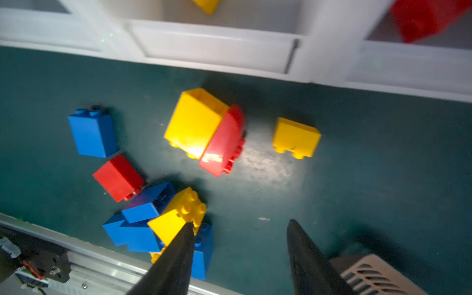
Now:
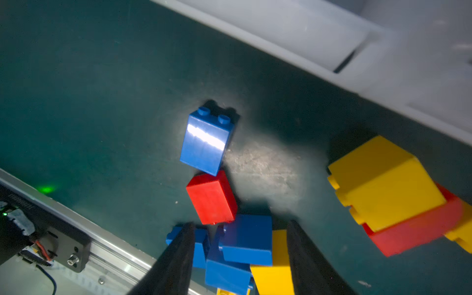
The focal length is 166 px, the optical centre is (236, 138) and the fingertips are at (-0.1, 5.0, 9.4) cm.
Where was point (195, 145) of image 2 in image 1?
[80, 137]
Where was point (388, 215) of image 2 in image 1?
[198, 142]
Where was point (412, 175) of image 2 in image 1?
[191, 106]
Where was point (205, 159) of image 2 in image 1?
[92, 147]
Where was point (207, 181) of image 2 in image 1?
[103, 164]
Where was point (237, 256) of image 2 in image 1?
[133, 215]
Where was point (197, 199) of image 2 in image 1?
[104, 182]
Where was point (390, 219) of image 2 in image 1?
[202, 145]
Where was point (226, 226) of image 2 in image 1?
[132, 197]
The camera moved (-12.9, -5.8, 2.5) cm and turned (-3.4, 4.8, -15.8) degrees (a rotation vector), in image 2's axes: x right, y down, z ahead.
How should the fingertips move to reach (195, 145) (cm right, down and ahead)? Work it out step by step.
Same point in image 1: (80, 137)
Lens distortion: small
Without the rotation = (80, 137) rotated by (3.4, -4.8, 15.8) degrees = (58, 78)
Disparity in x = 58 − 195 = -137 px
Pixels from centre = 58 − 236 = -178 px
Depth = (focal length × move right − pixels from centre × move ahead) ÷ disparity = (166 × (-12.9) − (-178) × 2.5) ÷ (-137) = (-2141.4 − (-445)) ÷ (-137) = -1696.4 ÷ (-137) = 12.4 cm
Right of the camera = (x − centre x) × depth ÷ focal length = (195 − 236) × 12.4 ÷ 166 = -3.1 cm
Down from the camera = (y − centre y) × depth ÷ focal length = (145 − 138) × 12.4 ÷ 166 = 0.5 cm
From the fingertips = (right, down, depth) − fingertips = (-3.1, 0.5, 12.4) − (-0.1, 5.0, 9.4) = (-3.0, -4.5, 3.0) cm
Between the fingers? no
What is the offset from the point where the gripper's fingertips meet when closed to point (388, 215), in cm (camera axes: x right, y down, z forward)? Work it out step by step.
Same point in image 1: (198, 142)
Lens distortion: small
Without the rotation = (198, 142) rotated by (3.4, -4.8, 15.8) degrees = (185, 120)
Disparity in x = 185 − 388 = -203 px
Pixels from centre = 185 − 236 = -51 px
Depth = (focal length × move right − pixels from centre × move ahead) ÷ disparity = (166 × (-12.9) − (-51) × 2.5) ÷ (-203) = (-2141.4 − (-127.5)) ÷ (-203) = -2013.9 ÷ (-203) = 9.9 cm
Right of the camera ≈ 9.1 cm
Down from the camera ≈ 4.3 cm
From the fingertips = (right, down, depth) − fingertips = (9.1, 4.3, 9.9) − (-0.1, 5.0, 9.4) = (9.2, -0.7, 0.5) cm
Between the fingers? no
